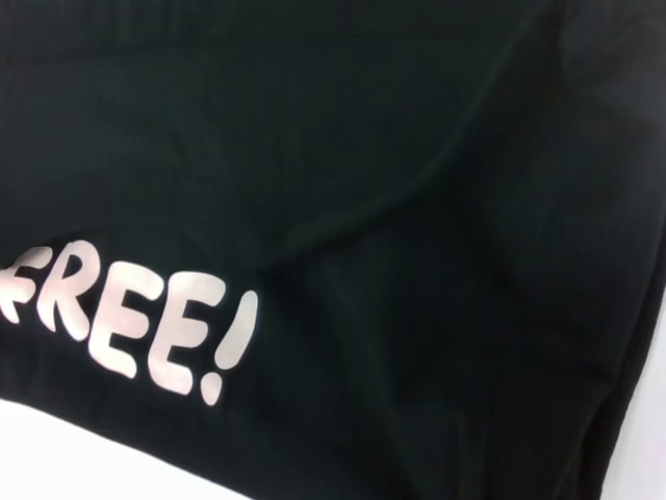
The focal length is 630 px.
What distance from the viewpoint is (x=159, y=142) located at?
341 millimetres

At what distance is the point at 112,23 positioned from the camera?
13.47 inches

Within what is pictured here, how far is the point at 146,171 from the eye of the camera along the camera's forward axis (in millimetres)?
339

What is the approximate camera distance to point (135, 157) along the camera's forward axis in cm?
34.3

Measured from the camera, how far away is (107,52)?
347mm

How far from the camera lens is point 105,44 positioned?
0.346m

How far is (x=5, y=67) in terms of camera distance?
378mm

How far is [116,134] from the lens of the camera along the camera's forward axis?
1.143 feet

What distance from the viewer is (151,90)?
34.2cm

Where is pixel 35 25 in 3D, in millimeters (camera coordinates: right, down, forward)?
(-175, -131, 367)
